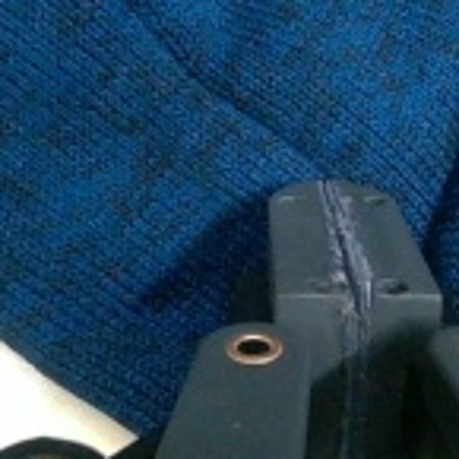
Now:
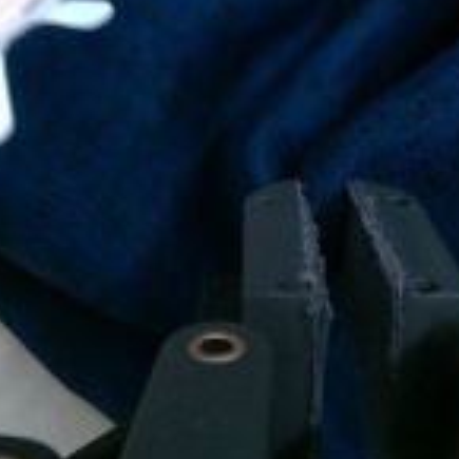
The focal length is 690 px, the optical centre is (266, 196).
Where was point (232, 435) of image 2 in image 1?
on the gripper
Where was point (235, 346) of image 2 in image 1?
on the gripper
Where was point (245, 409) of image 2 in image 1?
on the gripper
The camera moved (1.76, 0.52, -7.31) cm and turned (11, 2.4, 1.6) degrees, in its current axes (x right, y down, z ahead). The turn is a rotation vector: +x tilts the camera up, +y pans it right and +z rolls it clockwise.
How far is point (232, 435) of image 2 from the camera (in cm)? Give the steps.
Match in image 1: it moves with the camera, so can't triangulate
Estimated depth: about 5.9 cm
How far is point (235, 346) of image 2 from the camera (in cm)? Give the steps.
Match in image 1: it moves with the camera, so can't triangulate
Estimated depth: about 7.2 cm
